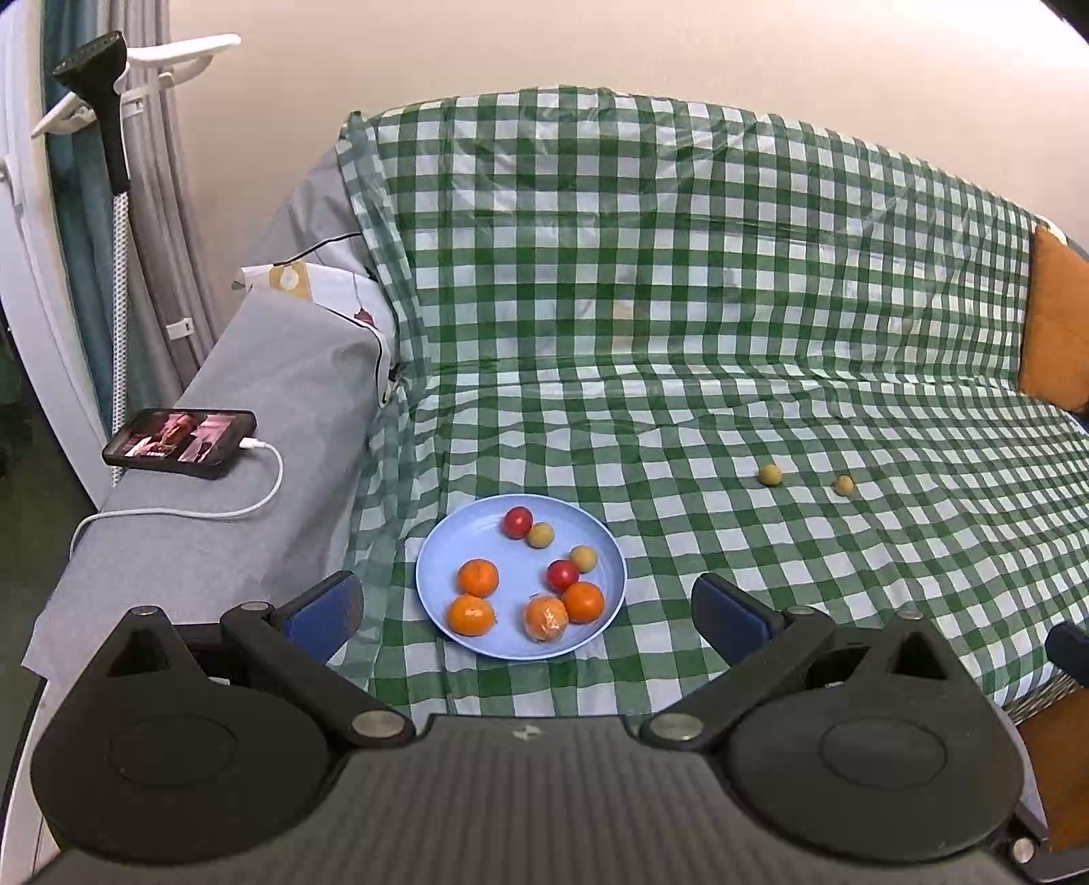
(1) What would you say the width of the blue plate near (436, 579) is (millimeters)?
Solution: about 194 mm
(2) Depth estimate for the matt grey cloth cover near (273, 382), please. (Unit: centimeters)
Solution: about 45 cm
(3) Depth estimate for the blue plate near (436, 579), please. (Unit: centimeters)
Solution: about 45 cm
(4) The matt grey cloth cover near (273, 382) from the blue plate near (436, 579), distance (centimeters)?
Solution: about 25 cm
